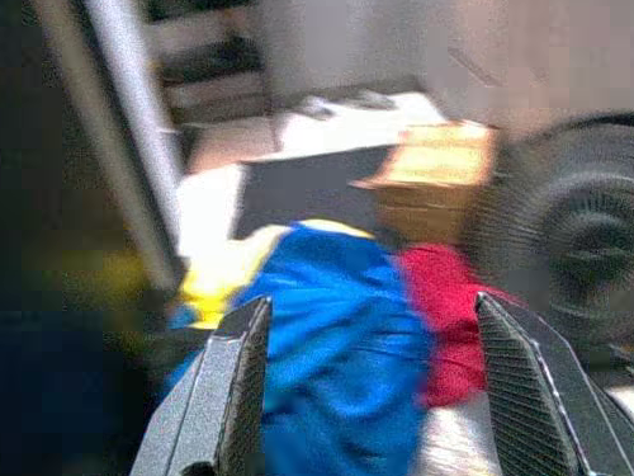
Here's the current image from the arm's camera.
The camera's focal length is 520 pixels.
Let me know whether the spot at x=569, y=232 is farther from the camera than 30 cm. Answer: yes
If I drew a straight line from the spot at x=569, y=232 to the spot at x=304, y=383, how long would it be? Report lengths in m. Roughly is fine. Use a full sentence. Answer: In the real scene, the spot at x=569, y=232 and the spot at x=304, y=383 are separated by 0.41 m, point to point.
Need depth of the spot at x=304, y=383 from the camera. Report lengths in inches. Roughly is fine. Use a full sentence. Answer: Along the camera's viewing axis, the spot at x=304, y=383 is 15 in out.
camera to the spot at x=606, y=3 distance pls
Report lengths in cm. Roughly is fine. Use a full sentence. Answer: The spot at x=606, y=3 lies at roughly 90 cm from the camera.
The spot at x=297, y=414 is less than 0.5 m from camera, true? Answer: yes
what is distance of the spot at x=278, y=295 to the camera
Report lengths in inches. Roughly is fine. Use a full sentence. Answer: The depth of the spot at x=278, y=295 is 17 in.
